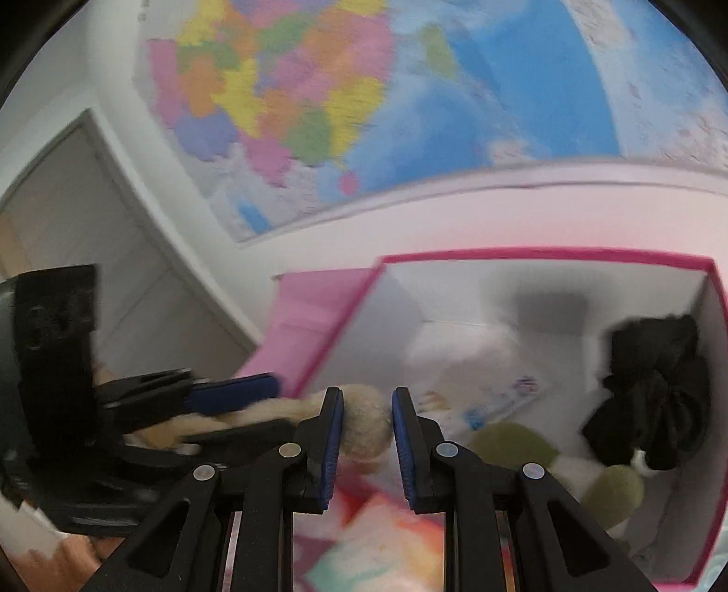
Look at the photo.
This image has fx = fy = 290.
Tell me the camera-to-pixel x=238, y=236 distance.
Roughly 648 mm.
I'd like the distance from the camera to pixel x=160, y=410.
That's 121 mm.
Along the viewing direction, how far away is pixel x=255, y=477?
That's 59 mm.
